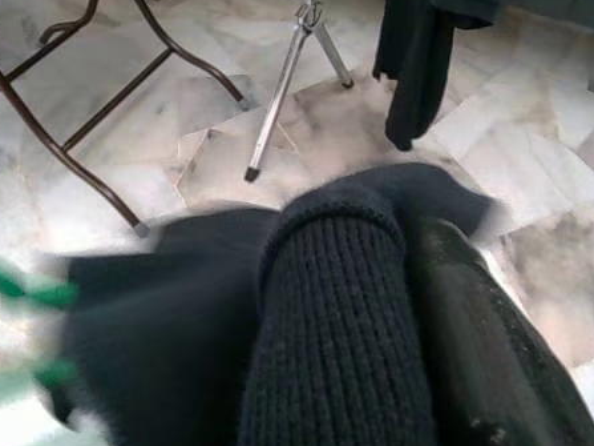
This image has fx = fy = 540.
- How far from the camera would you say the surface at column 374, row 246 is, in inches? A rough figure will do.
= 3
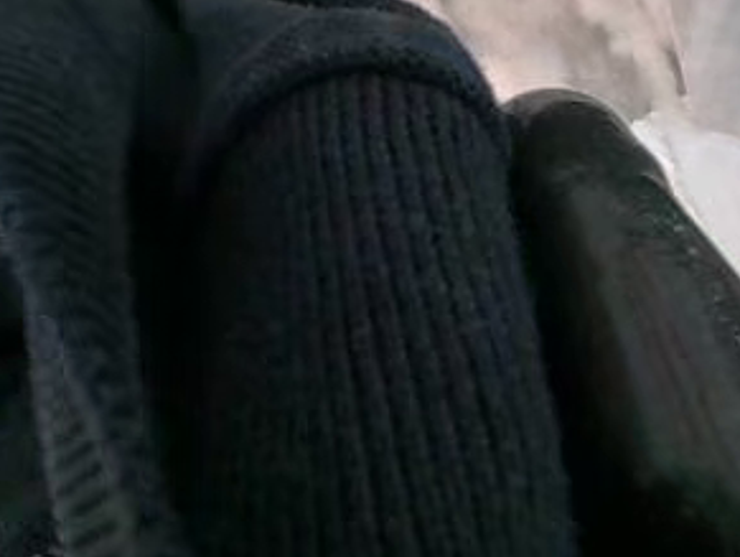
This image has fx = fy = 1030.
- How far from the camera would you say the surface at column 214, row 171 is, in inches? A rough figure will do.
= 3
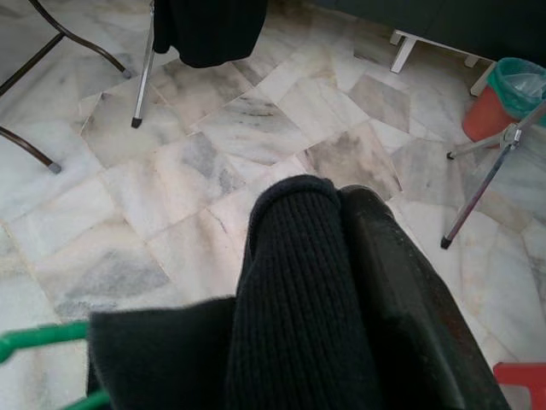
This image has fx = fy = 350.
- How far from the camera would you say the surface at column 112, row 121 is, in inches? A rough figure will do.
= 45
